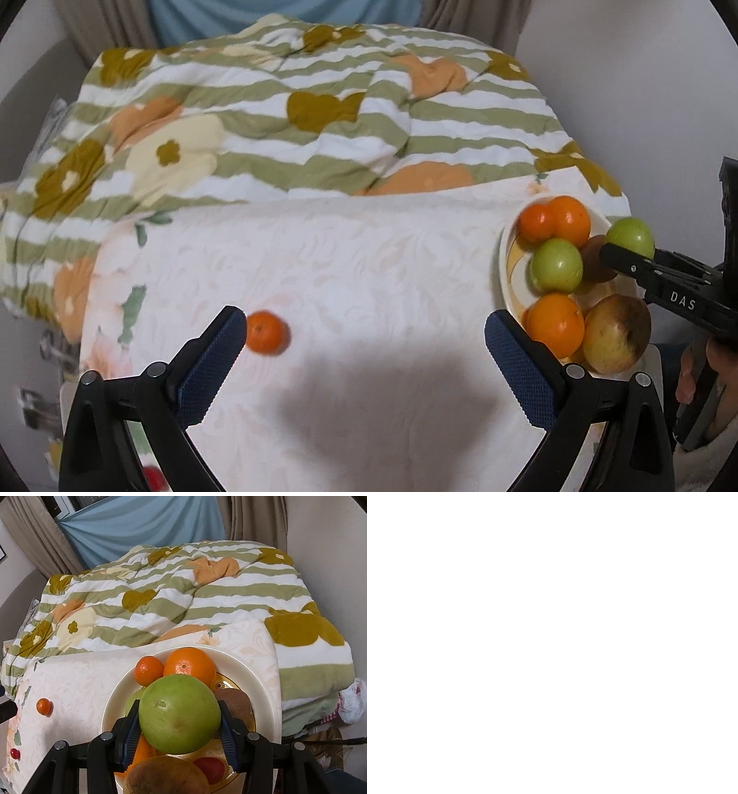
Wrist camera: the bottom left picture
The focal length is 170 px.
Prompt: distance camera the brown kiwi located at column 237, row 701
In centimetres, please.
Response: roughly 14.0 centimetres

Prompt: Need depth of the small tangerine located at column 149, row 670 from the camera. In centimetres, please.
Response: roughly 18.0 centimetres

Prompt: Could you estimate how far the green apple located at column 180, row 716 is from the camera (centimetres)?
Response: roughly 7.9 centimetres

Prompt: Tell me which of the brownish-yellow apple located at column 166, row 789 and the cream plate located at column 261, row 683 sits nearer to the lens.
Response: the brownish-yellow apple

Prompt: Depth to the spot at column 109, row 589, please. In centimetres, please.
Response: roughly 77.9 centimetres

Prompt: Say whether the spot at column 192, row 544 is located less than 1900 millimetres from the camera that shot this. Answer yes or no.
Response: yes

